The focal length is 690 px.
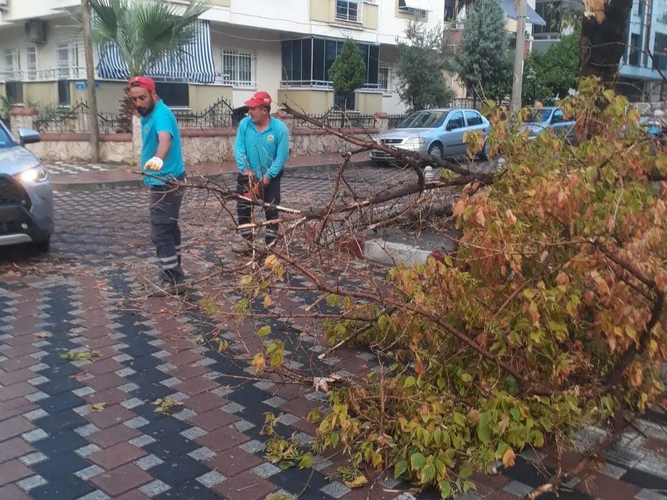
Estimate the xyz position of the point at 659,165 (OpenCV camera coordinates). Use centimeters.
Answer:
(186, -48, 394)

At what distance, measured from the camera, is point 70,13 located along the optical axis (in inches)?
743

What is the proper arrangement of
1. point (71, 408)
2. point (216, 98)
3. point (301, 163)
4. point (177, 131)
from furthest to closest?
point (216, 98)
point (301, 163)
point (177, 131)
point (71, 408)

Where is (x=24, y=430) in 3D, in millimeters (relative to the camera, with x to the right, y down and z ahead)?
(-1709, 997, 3825)

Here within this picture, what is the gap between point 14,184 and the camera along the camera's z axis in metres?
6.88

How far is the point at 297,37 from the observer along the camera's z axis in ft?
84.4

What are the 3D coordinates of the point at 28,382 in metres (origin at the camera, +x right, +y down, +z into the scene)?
(-1.95, 0.85, 4.44)

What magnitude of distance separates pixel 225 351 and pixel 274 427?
1.27 meters

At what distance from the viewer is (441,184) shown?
477cm

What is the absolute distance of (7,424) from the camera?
3.89 meters

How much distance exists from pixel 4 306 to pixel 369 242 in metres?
3.64

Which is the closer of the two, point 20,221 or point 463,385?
point 463,385

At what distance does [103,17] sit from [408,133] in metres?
7.94

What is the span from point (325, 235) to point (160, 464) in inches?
73.5

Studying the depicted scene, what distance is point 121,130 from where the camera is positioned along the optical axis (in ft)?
57.4

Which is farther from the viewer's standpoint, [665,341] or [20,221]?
[20,221]

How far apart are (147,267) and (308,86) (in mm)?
19746

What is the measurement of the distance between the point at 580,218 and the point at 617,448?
1.28 metres

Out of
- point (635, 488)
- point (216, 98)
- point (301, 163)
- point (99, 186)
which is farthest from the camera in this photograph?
point (216, 98)

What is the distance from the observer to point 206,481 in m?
3.34

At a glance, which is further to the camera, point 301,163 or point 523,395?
point 301,163

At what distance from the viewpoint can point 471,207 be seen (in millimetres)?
3449

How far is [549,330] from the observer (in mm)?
3541
